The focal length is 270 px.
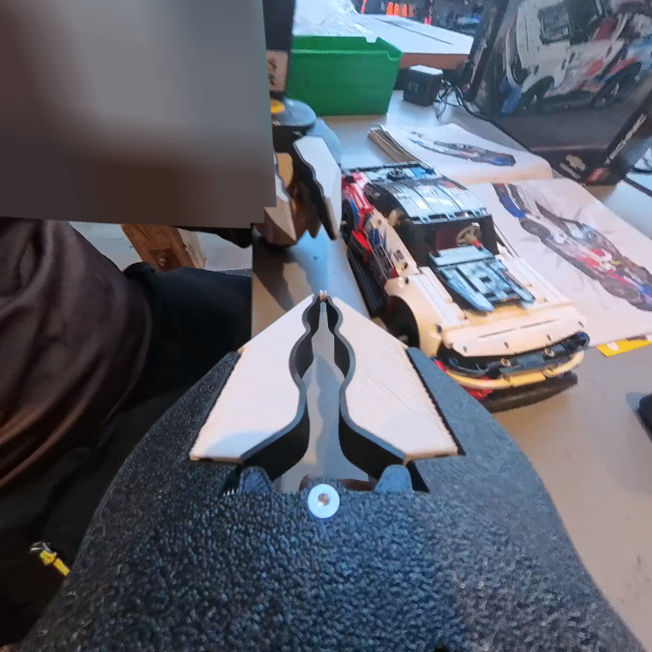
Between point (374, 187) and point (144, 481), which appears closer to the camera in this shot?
point (144, 481)

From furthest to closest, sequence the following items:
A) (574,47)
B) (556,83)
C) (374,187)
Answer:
1. (556,83)
2. (574,47)
3. (374,187)

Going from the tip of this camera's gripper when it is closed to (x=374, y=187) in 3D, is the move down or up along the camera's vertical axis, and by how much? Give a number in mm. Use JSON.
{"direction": "up", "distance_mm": 123}

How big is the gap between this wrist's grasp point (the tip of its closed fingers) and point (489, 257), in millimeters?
156

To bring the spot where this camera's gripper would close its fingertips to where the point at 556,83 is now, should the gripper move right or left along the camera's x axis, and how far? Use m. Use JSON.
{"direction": "right", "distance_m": 0.374}

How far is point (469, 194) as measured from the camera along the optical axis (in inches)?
9.73

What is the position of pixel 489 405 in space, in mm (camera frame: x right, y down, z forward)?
(115, 56, 192)

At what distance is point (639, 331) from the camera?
0.806ft

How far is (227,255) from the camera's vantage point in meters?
1.36

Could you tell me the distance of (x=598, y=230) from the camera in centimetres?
33.0

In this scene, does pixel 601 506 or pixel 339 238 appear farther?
pixel 339 238

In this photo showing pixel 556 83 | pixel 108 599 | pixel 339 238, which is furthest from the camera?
pixel 556 83

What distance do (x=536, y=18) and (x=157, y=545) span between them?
2.631ft

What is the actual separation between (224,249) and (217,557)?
4.894 ft

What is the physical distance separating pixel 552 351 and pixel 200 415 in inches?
8.36

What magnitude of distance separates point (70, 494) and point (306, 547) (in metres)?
0.30

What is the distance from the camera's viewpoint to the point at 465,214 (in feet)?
0.76

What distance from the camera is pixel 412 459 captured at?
6.3cm

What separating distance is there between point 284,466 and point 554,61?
707mm

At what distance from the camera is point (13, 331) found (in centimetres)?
20.8

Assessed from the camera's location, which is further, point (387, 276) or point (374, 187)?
point (374, 187)

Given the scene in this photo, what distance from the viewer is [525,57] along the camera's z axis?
49.4 cm

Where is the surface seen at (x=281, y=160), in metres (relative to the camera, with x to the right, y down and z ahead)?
(-0.037, -0.136, 0.224)

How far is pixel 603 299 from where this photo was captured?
264 mm

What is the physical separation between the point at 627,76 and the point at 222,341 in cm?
64.2

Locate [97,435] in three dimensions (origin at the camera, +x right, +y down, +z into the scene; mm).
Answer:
(-216, 103, 259)

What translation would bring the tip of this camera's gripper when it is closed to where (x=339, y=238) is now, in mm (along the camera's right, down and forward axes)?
(17, -91, 176)
